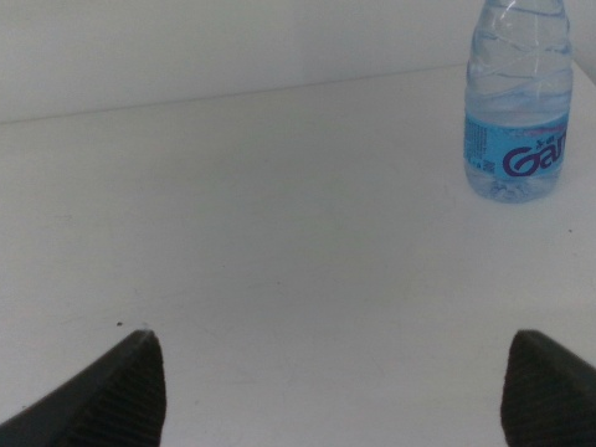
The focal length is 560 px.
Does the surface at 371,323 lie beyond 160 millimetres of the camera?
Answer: Yes.
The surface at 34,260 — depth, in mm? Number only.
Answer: 422
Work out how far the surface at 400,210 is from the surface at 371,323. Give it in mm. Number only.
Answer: 110
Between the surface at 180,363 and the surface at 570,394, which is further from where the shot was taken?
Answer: surface at 180,363
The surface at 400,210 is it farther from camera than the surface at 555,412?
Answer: Yes.
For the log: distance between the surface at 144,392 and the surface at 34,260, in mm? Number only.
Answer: 358
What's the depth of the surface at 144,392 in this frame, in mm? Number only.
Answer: 105
